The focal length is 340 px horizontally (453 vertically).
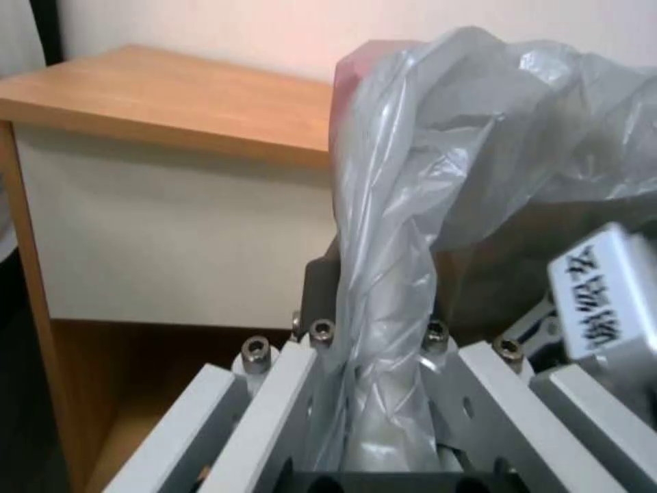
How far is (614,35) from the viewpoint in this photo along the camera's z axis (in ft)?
2.160

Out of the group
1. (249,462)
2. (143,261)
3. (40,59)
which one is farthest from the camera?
(40,59)

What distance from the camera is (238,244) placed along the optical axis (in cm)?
31.3

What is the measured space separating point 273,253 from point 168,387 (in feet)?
1.110

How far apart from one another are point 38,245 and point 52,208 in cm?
3.1

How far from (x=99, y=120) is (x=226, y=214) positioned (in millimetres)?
107

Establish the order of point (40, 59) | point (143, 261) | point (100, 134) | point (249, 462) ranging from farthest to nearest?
point (40, 59) → point (143, 261) → point (100, 134) → point (249, 462)

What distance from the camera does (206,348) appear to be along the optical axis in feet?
2.003

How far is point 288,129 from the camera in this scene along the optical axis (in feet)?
1.013

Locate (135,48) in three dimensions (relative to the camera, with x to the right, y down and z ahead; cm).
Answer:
(-28.8, -22.2, 49.4)

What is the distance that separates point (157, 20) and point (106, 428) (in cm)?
45.7

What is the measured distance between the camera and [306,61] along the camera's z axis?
572 mm

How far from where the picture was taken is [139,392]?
20.50 inches

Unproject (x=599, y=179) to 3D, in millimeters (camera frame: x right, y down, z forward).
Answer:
(98, -19, 121)

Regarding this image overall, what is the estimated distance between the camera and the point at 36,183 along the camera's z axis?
264 millimetres

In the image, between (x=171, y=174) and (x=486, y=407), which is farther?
(x=171, y=174)

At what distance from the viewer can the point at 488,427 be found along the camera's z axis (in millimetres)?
77

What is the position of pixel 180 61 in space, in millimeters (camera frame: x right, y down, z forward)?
(-213, -199, 475)

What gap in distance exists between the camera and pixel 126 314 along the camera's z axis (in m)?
0.318

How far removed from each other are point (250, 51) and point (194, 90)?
224 millimetres

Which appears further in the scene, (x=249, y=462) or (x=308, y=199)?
(x=308, y=199)

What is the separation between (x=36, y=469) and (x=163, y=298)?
0.379 m

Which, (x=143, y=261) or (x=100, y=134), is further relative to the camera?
(x=143, y=261)
